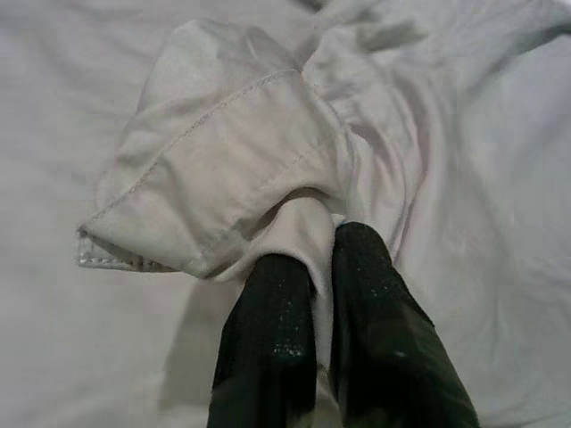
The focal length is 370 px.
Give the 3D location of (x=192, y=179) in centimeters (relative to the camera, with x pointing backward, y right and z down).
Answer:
(-10.1, -2.7, -0.9)

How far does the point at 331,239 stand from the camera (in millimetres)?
81

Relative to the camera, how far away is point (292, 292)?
6.4 cm

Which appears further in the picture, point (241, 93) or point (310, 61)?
point (310, 61)

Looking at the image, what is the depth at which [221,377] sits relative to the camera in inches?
2.30

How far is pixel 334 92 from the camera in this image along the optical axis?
0.835 ft

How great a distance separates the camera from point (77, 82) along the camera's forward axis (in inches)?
10.09

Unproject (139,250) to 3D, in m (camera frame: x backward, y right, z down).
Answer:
(-0.106, -0.043, 0.011)

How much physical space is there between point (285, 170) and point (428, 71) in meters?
0.224

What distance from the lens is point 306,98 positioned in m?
0.118

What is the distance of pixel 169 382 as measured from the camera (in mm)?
174

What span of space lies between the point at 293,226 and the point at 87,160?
0.197 metres

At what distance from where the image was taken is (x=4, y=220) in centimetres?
20.3

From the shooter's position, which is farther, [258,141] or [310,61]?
[310,61]

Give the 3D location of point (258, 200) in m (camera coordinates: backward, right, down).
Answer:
(-0.092, -0.008, -0.003)

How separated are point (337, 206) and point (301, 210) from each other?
0.017 metres

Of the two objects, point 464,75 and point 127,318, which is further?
point 464,75

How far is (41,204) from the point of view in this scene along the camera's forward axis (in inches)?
8.26

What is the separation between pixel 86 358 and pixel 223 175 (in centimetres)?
13.6

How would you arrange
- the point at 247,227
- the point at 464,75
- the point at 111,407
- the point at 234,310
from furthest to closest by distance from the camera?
the point at 464,75 > the point at 111,407 > the point at 247,227 > the point at 234,310

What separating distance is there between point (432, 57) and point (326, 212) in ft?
0.818

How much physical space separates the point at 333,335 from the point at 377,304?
13 millimetres

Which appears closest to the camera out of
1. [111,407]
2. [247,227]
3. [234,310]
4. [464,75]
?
[234,310]
